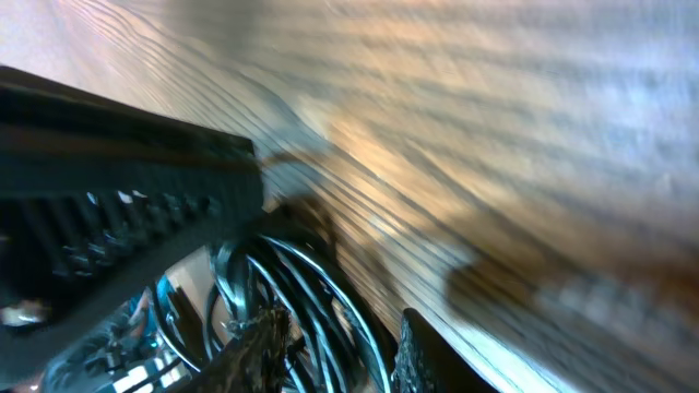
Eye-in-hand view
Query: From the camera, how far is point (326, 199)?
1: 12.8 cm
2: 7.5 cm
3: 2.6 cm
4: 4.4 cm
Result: 1
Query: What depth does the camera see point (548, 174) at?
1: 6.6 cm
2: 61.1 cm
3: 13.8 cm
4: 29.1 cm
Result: 1
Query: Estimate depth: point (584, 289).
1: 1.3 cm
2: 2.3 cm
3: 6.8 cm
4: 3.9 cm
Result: 3
